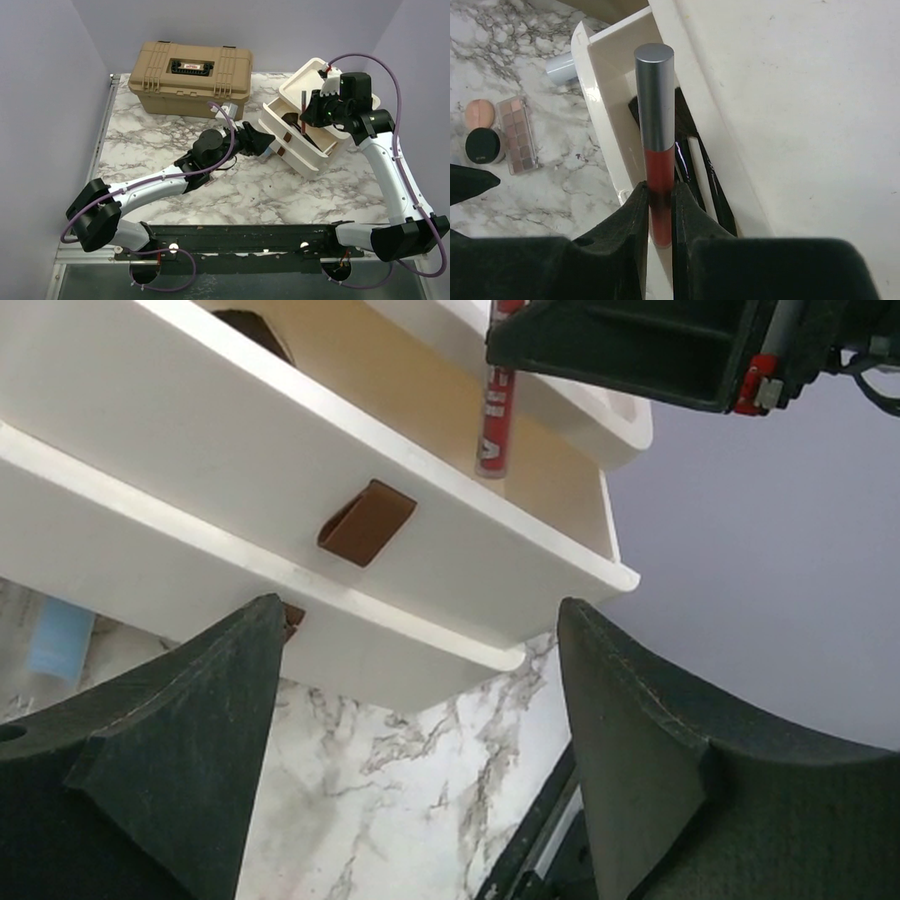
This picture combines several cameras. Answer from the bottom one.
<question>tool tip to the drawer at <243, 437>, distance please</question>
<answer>10.6 centimeters from the fingertips.</answer>
